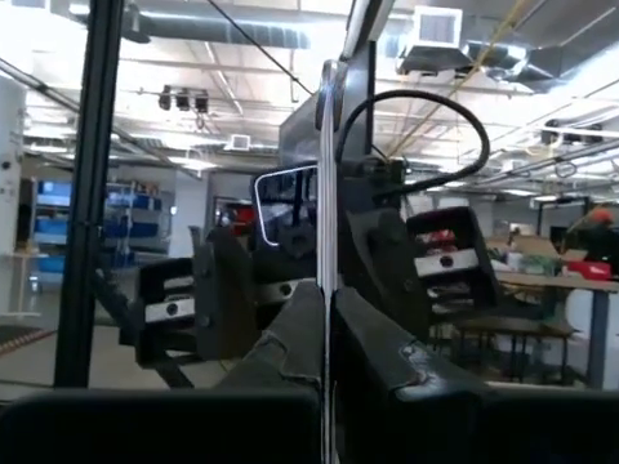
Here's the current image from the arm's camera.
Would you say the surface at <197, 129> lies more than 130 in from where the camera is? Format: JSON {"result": true}
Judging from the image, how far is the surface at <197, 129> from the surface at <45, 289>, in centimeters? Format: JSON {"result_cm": 237.7}
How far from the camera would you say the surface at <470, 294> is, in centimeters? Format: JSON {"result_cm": 21.5}
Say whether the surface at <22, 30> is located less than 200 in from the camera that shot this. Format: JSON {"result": true}
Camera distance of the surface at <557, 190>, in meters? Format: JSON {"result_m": 4.922}
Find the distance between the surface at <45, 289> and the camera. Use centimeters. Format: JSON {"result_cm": 422.5}
